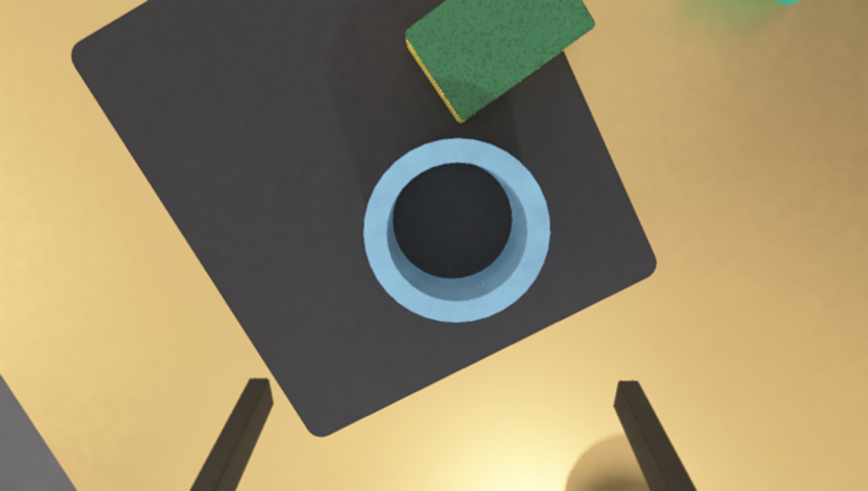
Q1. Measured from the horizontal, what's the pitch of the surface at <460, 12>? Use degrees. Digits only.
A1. 0

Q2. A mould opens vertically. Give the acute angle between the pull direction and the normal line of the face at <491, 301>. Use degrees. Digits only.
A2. 0

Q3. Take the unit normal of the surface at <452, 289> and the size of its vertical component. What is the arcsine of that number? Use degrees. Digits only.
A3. 0

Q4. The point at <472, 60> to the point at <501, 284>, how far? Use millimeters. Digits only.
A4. 122

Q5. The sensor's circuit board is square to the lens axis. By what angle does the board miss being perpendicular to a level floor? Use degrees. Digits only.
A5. 79

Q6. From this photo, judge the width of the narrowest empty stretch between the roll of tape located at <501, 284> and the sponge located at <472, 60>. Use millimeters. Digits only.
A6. 11

